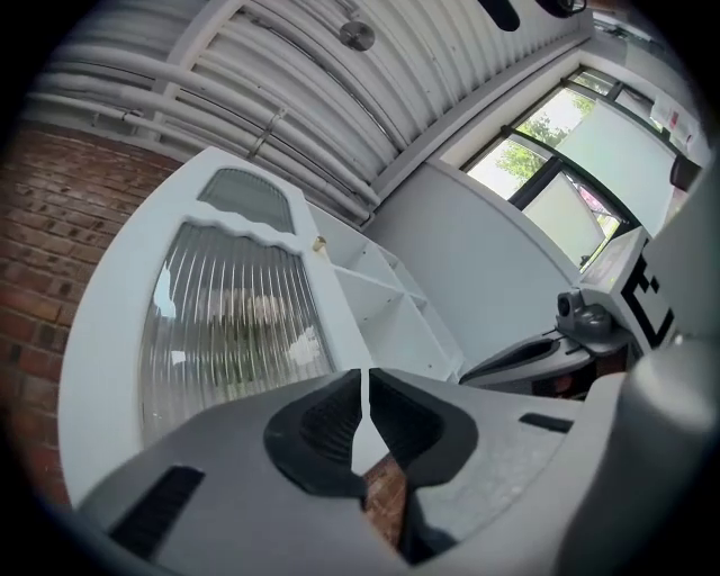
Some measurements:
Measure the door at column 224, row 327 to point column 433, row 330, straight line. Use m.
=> Straight line: 0.85 metres.
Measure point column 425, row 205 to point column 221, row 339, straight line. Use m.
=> Straight line: 1.56 metres.
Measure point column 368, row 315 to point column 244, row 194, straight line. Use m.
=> Straight line: 0.56 metres.
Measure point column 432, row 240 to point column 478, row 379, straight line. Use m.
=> Straight line: 1.28 metres.
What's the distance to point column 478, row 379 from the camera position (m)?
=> About 0.11 metres.
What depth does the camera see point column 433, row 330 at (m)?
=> Its depth is about 0.80 metres.
